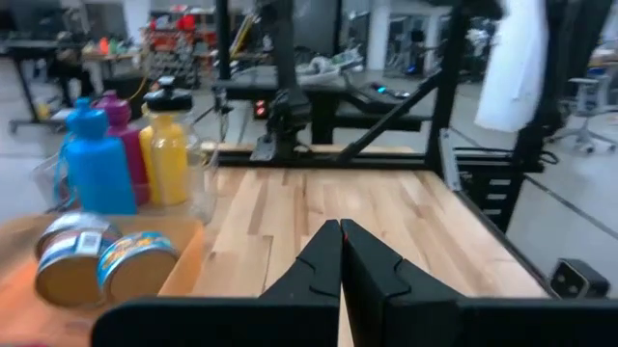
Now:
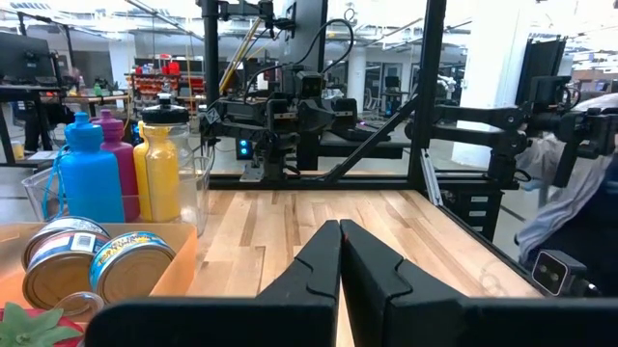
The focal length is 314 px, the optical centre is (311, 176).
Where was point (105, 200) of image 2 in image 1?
[114, 187]
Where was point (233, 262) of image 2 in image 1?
[240, 253]
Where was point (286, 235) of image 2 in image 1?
[294, 223]
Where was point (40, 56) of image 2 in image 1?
[54, 10]
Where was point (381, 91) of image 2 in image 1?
[405, 45]
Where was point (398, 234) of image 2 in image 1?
[408, 224]
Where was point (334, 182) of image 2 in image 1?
[348, 162]
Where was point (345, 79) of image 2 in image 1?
[366, 34]
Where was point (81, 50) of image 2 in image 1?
[95, 3]
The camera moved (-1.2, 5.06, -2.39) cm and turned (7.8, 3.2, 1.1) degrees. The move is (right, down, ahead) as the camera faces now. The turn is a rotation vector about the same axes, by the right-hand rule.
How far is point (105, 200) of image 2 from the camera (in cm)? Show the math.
In image 1: (114, 187)
Lens distortion: small
With the camera's turn undone = (114, 187) rotated by (-7.8, -3.2, -1.1) degrees = (86, 236)
Parallax in y = 236 - 200 = 36 px
Pixels from centre = 236 - 176 = 60 px
Depth = (focal length · move down - pixels from centre · move ahead) / parallax = (314 · 5.06 - 60 · (-2.39)) / 36 = (1588.84 - (-143.4)) / 36 = 1732.24 / 36 = 48.1 cm
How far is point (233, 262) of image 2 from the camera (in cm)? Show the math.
In image 1: (240, 253)
Lens distortion: small
With the camera's turn undone = (240, 253) rotated by (-7.8, -3.2, -1.1) degrees = (220, 303)
Parallax in y = 303 - 262 = 41 px
Pixels from centre = 303 - 176 = 127 px
Depth = (focal length · move down - pixels from centre · move ahead) / parallax = (314 · 5.06 - 127 · (-2.39)) / 41 = (1588.84 - (-303.53)) / 41 = 1892.37 / 41 = 46.2 cm
